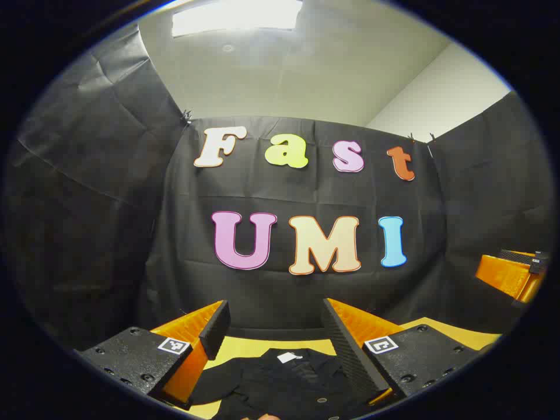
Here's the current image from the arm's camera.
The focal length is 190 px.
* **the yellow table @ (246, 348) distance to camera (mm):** 481
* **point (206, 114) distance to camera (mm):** 2102
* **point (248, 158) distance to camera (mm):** 925
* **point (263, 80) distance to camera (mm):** 1561
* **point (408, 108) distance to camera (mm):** 1342
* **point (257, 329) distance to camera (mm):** 680
